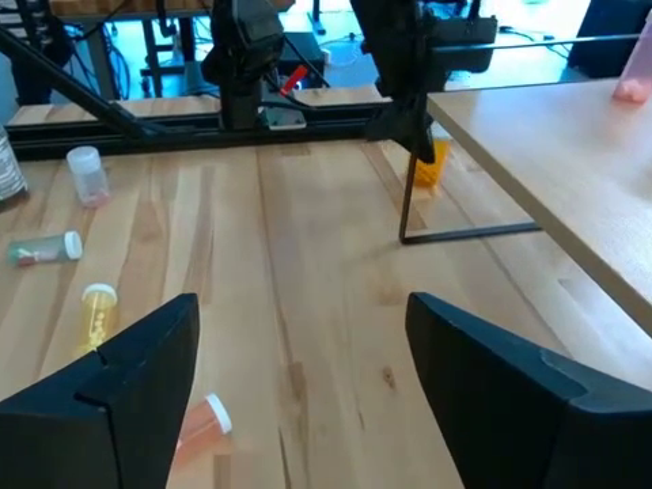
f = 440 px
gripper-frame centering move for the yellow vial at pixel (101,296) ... 15 centimeters left / 11 centimeters down
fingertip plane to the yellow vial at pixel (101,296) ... 22 centimeters
